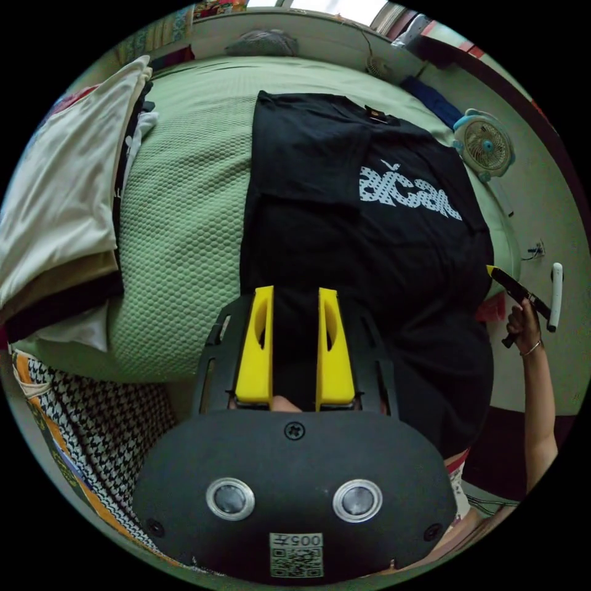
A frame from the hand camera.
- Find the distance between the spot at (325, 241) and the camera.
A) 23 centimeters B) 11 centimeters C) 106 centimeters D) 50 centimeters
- A) 23 centimeters
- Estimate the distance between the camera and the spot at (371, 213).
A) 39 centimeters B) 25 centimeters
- B) 25 centimeters
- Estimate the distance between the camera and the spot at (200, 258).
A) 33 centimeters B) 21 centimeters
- B) 21 centimeters
